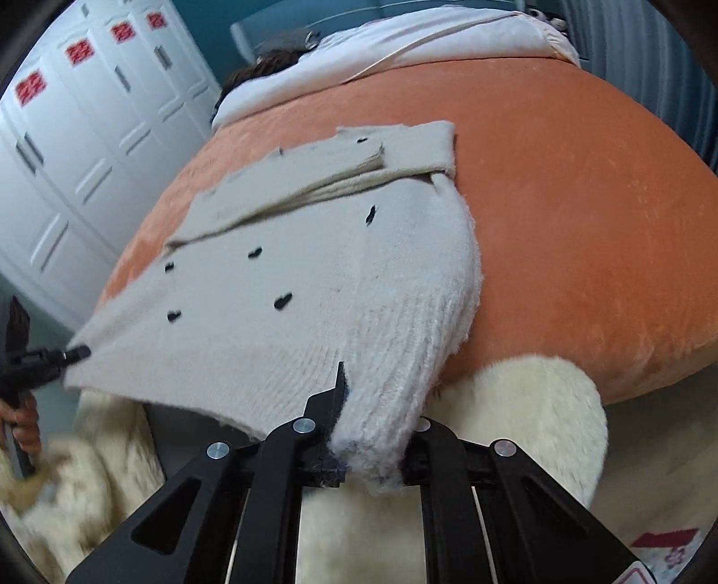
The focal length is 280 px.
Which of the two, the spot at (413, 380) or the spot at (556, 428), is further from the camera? The spot at (556, 428).
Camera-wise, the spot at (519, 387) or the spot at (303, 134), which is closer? The spot at (519, 387).
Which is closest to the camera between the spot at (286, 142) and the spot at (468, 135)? The spot at (468, 135).
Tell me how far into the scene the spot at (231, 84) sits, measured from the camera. About 96.2 cm.
